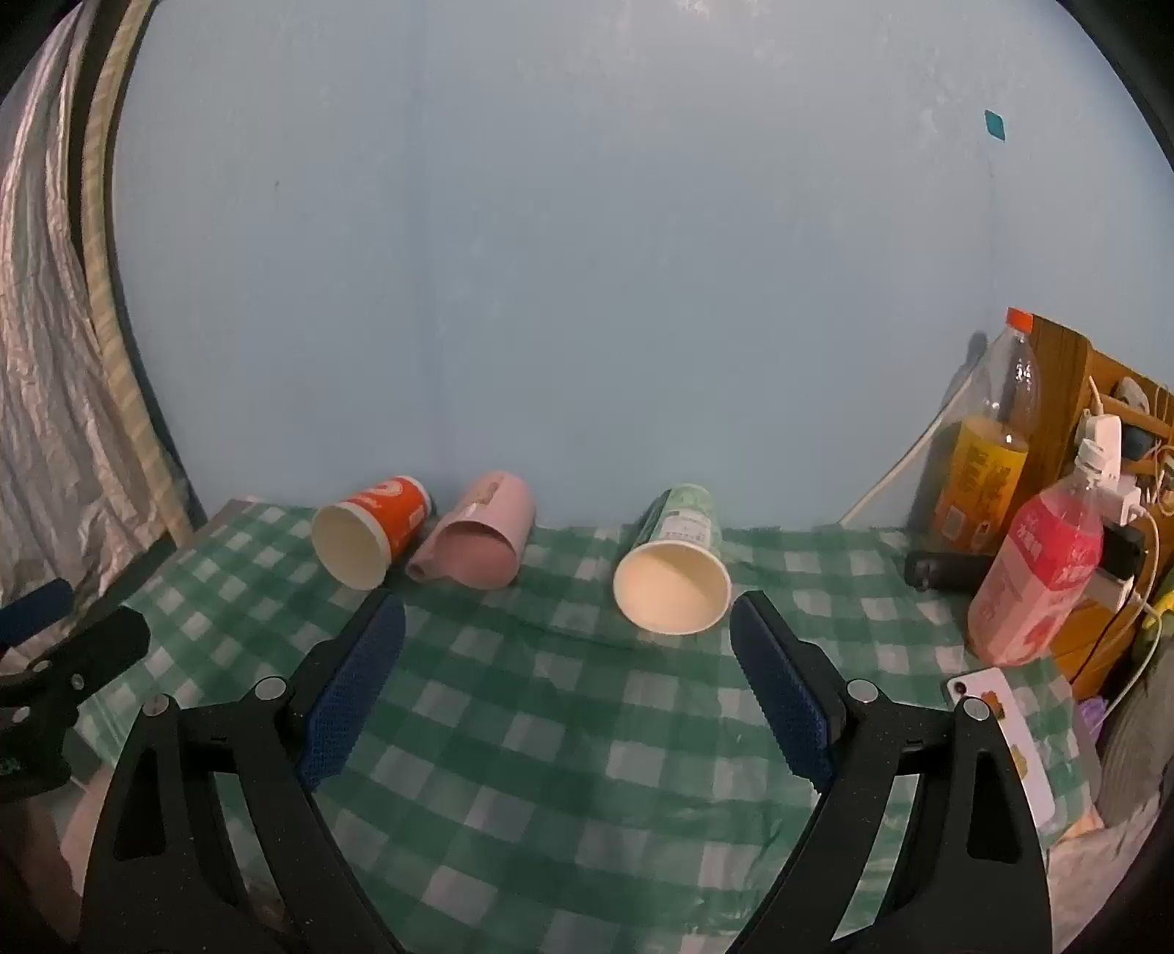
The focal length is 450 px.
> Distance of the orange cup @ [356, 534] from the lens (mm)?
357 mm from the camera.
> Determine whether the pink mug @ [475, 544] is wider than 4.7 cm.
Yes.
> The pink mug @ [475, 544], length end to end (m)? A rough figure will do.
Probably 0.11 m.
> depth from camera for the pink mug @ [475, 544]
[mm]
I'd estimate 402 mm.
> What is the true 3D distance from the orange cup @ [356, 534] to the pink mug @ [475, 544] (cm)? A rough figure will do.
Looks like 11 cm.
